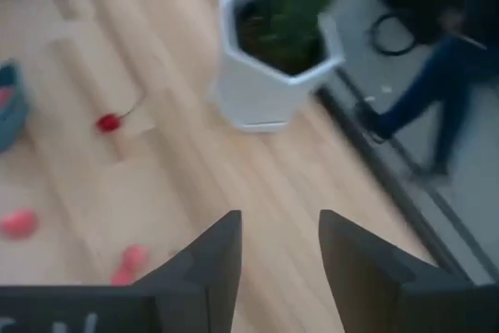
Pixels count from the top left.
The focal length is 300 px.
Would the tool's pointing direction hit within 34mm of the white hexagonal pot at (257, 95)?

yes

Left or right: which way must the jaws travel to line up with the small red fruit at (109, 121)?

I'd say left.

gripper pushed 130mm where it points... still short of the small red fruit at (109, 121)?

yes

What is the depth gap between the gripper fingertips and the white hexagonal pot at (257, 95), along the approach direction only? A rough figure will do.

Roughly 0.25m.

